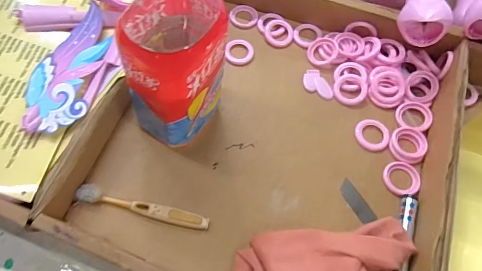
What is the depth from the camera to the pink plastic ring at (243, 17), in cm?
50.4
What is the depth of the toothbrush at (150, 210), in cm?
37.9
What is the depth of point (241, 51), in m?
0.474
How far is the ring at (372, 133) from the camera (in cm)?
42.0
